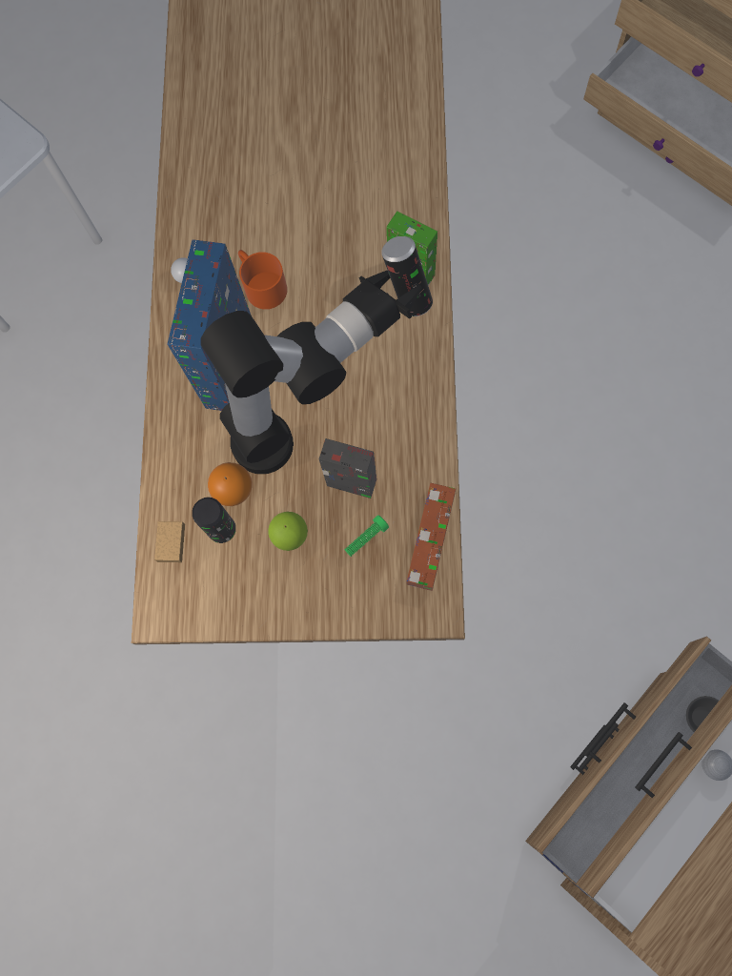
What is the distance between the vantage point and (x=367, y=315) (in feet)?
4.611

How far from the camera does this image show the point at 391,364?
1756 millimetres

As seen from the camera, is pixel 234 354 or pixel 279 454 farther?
pixel 279 454

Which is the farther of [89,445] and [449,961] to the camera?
[89,445]

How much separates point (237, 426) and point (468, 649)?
1.107 meters

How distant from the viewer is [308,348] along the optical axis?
54.47 inches

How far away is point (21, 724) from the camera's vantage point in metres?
2.398

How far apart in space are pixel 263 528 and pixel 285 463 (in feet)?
0.419

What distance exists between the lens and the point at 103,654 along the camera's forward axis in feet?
8.002

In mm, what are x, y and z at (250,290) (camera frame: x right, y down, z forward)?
(-218, -373, 1733)

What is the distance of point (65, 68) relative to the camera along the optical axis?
2.948 m

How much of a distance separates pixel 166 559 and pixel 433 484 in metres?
0.497

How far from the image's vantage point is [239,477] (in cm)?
163.7

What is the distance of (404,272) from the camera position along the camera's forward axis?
1412 millimetres

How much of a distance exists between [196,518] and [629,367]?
4.977ft

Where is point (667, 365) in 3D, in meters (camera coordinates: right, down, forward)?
(0.851, -0.345, 2.591)

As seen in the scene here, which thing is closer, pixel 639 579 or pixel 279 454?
pixel 279 454

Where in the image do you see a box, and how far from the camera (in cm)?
(348, 468), 153.4 cm
